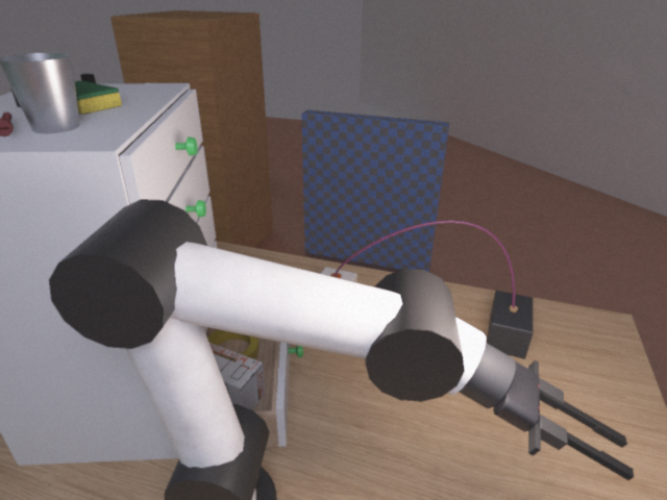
Find the distance between the cup seen at (44, 90) and the spot at pixel (609, 452). Use cm. Reply in plain English.
=> roughly 95.0 centimetres
How much farther from the camera is the spot at pixel (430, 251) than the cup seen at (44, 90) (cm)? Reply in plain English.
=> 201.2 centimetres more distance.
distance camera the spot at pixel (178, 105)
Use cm. Reply in plain English.
=> Close to 69.3 centimetres.
From the camera, how far is the spot at pixel (95, 131) (cm)? Reply in plain English.
=> I'd estimate 54.7 centimetres.
Compute the norm of the vector from the spot at pixel (100, 171) to the spot at pixel (262, 352). Use cm. Reply in plain English.
=> 53.9 centimetres
how far is it the spot at pixel (95, 131) to the spot at pixel (178, 105)
Use cm. Reply in plain English.
=> Looks like 17.2 centimetres.
Would you say the spot at pixel (100, 171) is behind the spot at pixel (262, 352), depth-wise, from the camera's view? Yes or no?
=> No.
Estimate depth: the spot at pixel (428, 443). Use cm. Reply in plain English.
=> 76.6 centimetres or so.
